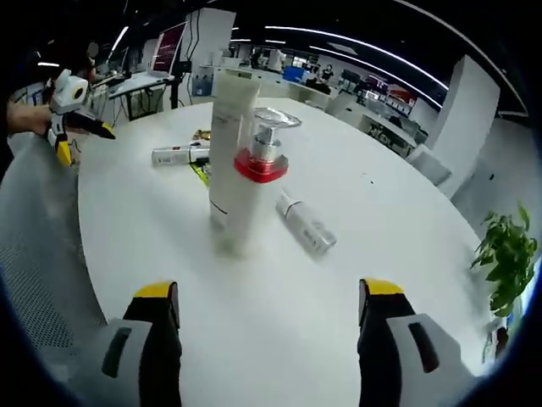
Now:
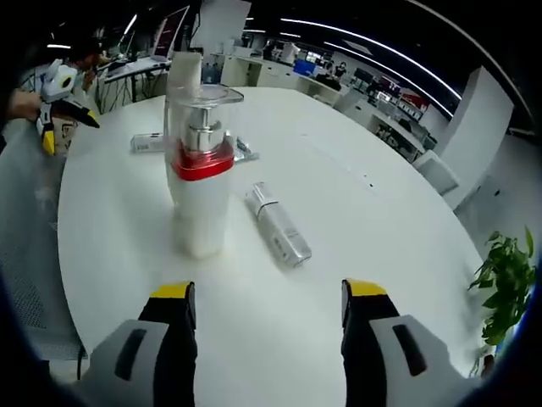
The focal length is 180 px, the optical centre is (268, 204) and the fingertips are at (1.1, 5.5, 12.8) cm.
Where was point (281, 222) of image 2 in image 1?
[307, 217]
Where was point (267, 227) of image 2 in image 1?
[296, 223]
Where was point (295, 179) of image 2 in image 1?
[308, 181]
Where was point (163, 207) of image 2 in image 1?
[196, 214]
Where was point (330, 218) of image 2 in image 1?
[343, 212]
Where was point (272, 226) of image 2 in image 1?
[301, 221]
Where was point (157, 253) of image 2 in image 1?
[196, 255]
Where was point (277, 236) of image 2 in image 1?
[306, 228]
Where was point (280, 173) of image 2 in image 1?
[295, 177]
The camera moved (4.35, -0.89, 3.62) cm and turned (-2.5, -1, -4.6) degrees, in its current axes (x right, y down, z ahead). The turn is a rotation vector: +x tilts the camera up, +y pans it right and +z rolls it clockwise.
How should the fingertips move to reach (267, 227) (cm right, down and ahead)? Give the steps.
In image 1: (296, 223)
Lens distortion: small
Without the rotation = (296, 223) rotated by (2.5, 1, 4.6) degrees = (298, 217)
Parallax in x = 298 - 267 = 31 px
Pixels from centre = 298 - 268 = 30 px
Depth = (focal length * move right - pixels from centre * move ahead) / parallax = (180 * 4.35 - 30 * 3.62) / 31 = (783 - 108.6) / 31 = 674.4 / 31 = 21.8 cm
Right of the camera ~ -0.2 cm
Down from the camera ~ 2.9 cm
Offset = (right, down, depth) - fingertips = (-0.2, 2.9, 21.8) - (1.1, 5.5, 12.8) = (-1.3, -2.6, 9.0) cm
Between the fingers? no
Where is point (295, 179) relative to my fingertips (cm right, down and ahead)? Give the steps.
In image 1: (308, 181)
Lens distortion: small
Without the rotation = (308, 181) rotated by (2.5, 1, 4.6) degrees = (314, 176)
Parallax in x = 314 - 295 = 19 px
Pixels from centre = 314 - 268 = 46 px
Depth = (focal length * move right - pixels from centre * move ahead) / parallax = (180 * 4.35 - 46 * 3.62) / 19 = (783 - 166.52) / 19 = 616.48 / 19 = 32.4 cm
Right of the camera = (x - centre x) * depth / focal length = (295 - 268) * 32.4 / 180 = 4.9 cm
Down from the camera = (y - centre y) * depth / focal length = (179 - 204) * 32.4 / 180 = -4.5 cm
Offset = (right, down, depth) - fingertips = (4.9, -4.5, 32.4) - (1.1, 5.5, 12.8) = (3.8, -10.0, 19.6) cm
Between the fingers? no
